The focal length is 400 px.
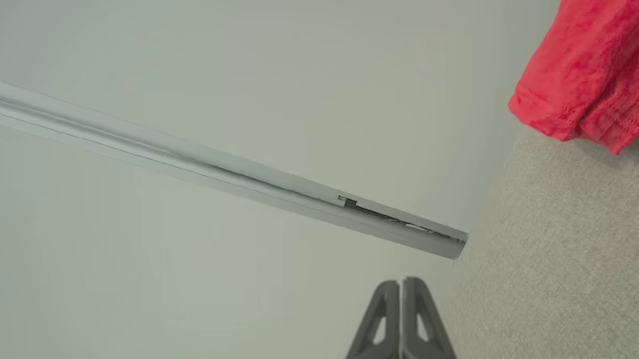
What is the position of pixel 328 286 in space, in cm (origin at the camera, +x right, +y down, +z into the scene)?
(1.4, 21.7, 79.6)

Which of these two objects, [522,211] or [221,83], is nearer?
[522,211]

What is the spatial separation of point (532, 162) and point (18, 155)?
844 millimetres

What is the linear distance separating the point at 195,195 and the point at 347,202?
0.904 feet

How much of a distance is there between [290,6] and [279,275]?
1.548ft

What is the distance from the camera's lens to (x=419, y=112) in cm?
68.7

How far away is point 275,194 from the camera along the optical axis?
0.759 meters

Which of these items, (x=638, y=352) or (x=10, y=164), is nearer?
(x=638, y=352)

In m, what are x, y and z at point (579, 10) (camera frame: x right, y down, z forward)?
(0.138, -0.093, 0.208)

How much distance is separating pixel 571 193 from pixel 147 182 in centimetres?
71.7

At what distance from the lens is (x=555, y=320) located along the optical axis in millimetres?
201

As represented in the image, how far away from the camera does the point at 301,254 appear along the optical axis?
785 mm

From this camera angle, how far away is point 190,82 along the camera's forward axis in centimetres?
72.2

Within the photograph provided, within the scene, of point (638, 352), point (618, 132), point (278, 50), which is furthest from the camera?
point (278, 50)

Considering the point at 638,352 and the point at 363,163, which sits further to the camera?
the point at 363,163

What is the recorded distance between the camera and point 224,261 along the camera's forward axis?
0.806 m

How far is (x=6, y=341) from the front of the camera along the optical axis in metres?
0.904

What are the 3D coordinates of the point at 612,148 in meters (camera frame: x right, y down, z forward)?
(0.151, -0.019, 0.188)

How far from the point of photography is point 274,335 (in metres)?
0.838

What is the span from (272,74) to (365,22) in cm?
16.8

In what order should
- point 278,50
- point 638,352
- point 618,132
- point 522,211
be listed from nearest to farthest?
1. point 638,352
2. point 618,132
3. point 522,211
4. point 278,50

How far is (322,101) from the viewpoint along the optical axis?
703mm

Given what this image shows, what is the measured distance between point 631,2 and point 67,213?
0.893 meters
